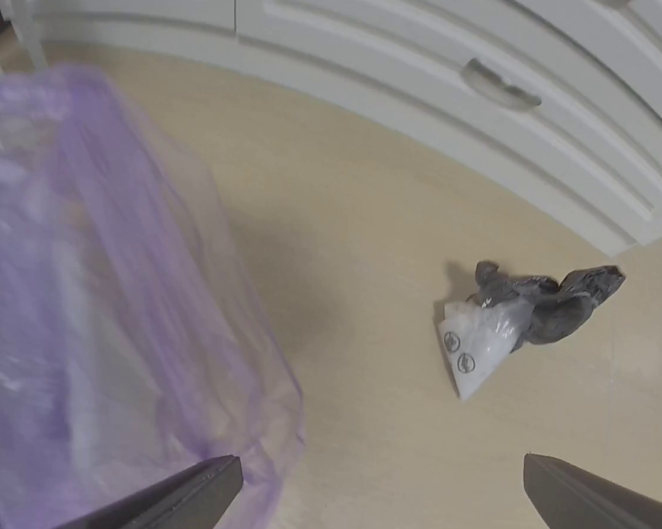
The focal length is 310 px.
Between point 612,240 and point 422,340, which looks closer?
point 422,340

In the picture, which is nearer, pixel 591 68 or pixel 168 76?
pixel 591 68

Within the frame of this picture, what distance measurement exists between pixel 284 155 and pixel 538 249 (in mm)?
434

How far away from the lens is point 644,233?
0.38 meters

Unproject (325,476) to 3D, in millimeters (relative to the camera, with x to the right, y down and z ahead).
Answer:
(-11, 218, 274)

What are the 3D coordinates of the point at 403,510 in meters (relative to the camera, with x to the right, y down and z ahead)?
(0.073, 0.268, 0.263)

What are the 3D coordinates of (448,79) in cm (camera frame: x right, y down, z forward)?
(15.3, -26.2, 37.9)

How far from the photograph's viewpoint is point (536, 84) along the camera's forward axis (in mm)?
320

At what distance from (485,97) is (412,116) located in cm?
12.0

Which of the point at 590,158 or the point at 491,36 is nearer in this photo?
the point at 491,36

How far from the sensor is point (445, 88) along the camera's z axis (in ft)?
1.29

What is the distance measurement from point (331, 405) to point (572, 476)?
11.07 inches

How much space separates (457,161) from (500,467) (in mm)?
480

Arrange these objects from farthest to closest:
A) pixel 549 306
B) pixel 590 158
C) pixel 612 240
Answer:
pixel 612 240 → pixel 590 158 → pixel 549 306

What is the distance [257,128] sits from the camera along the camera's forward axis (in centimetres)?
46.0

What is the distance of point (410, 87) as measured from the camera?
1.363ft

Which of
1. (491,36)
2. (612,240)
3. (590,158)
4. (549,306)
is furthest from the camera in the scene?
(612,240)

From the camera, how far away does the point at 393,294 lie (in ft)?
1.24

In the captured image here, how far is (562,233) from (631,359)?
28.3 centimetres

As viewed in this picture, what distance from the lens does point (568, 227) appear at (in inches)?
18.96

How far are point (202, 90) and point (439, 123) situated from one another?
39.4 cm

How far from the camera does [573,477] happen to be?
2.08 inches

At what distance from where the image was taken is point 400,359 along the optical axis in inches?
13.46
